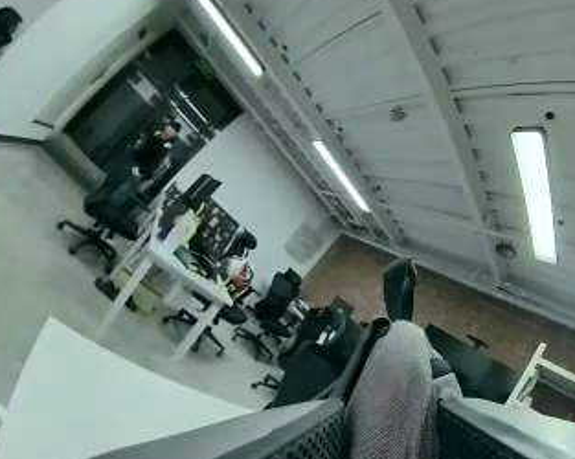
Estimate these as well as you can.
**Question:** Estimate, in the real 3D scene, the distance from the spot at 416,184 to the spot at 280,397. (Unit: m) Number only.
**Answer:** 3.117

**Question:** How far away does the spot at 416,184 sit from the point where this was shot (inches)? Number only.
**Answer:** 126.8

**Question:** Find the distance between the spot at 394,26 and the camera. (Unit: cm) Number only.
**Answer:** 161.9

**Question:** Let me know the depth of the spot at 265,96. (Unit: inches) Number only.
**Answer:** 165.0

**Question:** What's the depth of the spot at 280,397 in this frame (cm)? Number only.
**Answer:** 78.9

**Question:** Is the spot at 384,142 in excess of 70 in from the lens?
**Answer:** Yep.

